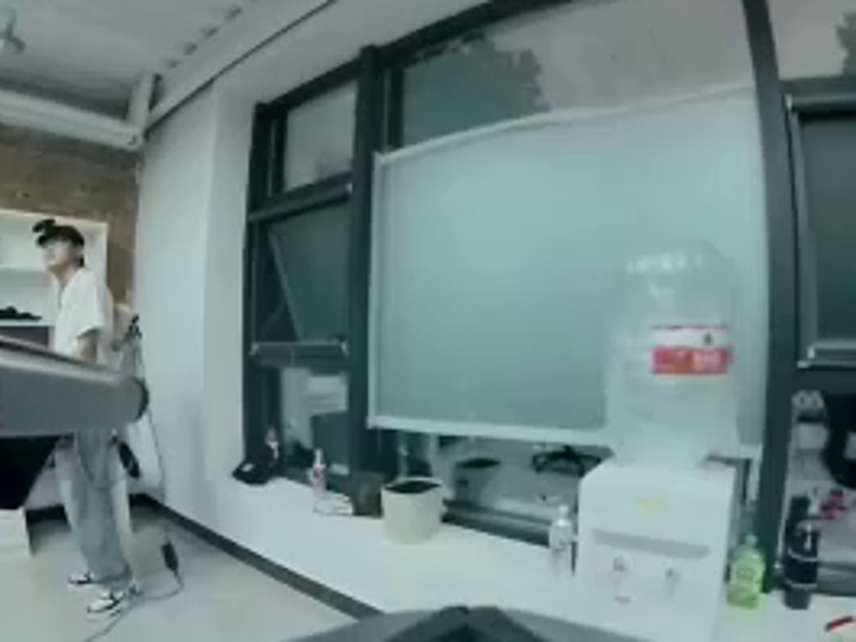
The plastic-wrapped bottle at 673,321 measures 24.5 cm across.
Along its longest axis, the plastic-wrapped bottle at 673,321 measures 42.1 cm.
